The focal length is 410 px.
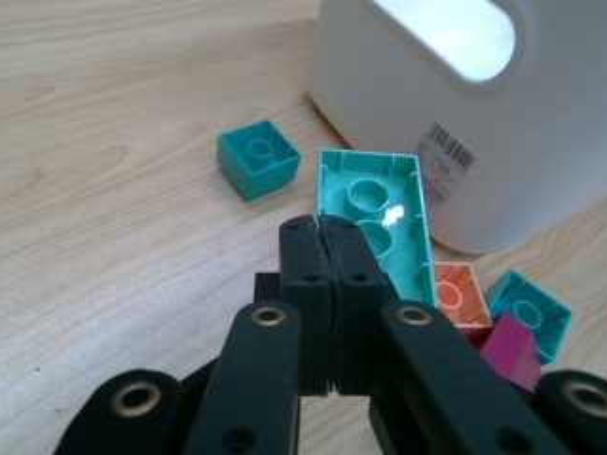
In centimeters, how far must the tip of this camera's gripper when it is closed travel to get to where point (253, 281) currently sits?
8.2

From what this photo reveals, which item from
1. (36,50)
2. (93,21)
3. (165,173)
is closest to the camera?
(165,173)

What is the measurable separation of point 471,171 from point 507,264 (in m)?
0.08

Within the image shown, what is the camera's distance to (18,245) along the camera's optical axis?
17.2cm

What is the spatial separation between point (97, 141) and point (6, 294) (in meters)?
0.09

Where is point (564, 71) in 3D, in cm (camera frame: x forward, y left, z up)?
(13.8, -8.4, 5.0)

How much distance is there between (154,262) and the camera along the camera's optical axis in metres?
0.18

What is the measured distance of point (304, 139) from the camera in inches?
10.01

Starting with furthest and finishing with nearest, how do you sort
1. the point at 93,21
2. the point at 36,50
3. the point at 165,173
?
the point at 93,21, the point at 36,50, the point at 165,173

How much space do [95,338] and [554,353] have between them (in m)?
0.19

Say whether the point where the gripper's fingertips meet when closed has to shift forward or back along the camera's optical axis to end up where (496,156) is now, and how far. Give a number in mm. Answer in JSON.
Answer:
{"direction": "forward", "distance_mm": 55}

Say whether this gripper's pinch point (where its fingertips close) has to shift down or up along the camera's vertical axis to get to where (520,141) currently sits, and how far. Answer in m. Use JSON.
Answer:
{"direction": "up", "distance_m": 0.040}

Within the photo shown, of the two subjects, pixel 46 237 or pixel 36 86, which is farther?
pixel 36 86

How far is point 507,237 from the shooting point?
203 millimetres

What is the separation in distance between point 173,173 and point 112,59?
10.4 cm

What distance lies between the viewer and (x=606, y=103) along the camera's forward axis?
0.451ft

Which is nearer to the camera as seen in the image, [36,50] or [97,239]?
[97,239]

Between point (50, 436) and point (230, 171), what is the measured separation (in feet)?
0.45

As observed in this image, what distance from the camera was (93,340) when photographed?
158mm

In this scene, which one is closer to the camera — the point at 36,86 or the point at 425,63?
the point at 425,63

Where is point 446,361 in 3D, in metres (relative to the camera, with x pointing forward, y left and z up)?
(0.062, -0.021, -0.020)

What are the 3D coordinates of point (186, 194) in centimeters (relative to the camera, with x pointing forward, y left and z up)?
(20.9, 6.1, 1.7)

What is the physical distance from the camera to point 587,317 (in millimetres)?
225

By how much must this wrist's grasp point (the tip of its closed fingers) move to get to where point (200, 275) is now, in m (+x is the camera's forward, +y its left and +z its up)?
(0.071, 0.049, -0.014)

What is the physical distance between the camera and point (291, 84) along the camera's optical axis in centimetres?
28.3

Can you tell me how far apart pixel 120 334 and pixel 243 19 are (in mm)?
261

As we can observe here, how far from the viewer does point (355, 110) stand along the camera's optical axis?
0.746 feet
